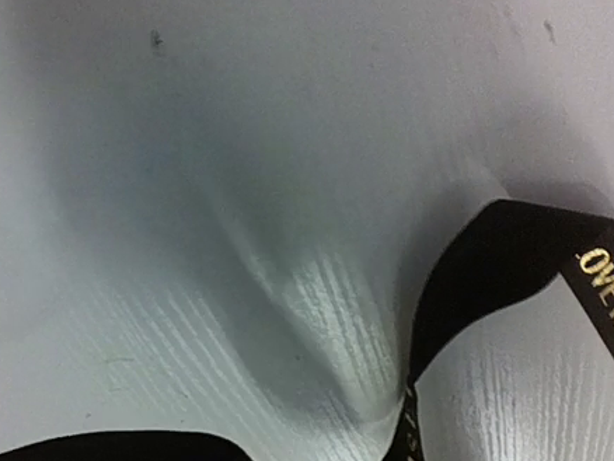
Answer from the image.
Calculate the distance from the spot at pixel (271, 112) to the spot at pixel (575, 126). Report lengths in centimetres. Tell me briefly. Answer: From the spot at pixel (271, 112) to the spot at pixel (575, 126) it is 8.0 centimetres.
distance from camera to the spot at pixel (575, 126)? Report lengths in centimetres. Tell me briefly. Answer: The estimated depth of the spot at pixel (575, 126) from the camera is 11.4 centimetres.
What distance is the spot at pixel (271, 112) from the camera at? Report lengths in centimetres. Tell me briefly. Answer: The spot at pixel (271, 112) lies at roughly 11.0 centimetres from the camera.
